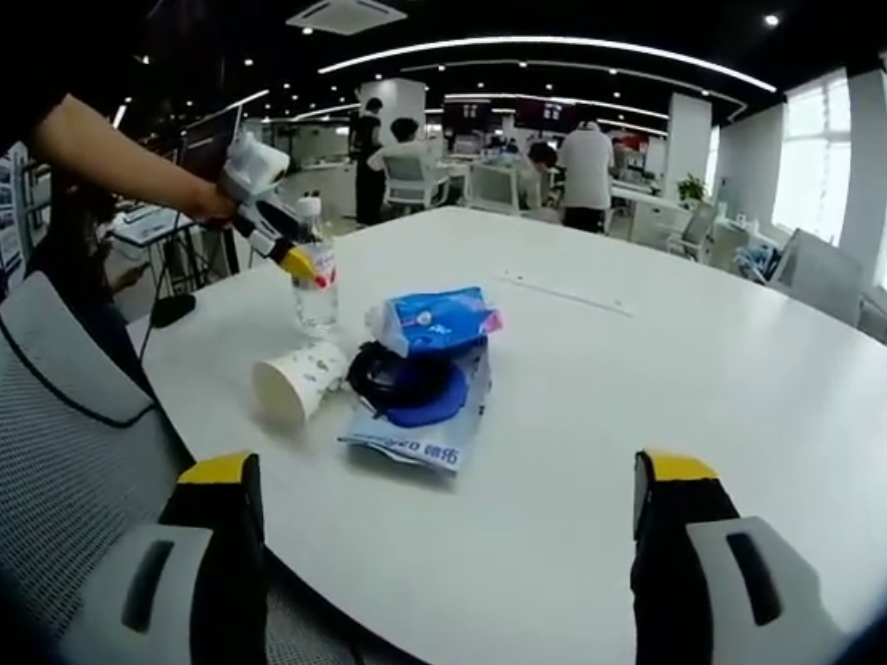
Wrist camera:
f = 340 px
> If the paper cup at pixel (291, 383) were packed so it is in the same image column as the blue packet at pixel (426, 322), would that mean pushing it right?
Yes.
> To shove the paper cup toward the middle of the image, which side of it do you press on, right or left?
Left.
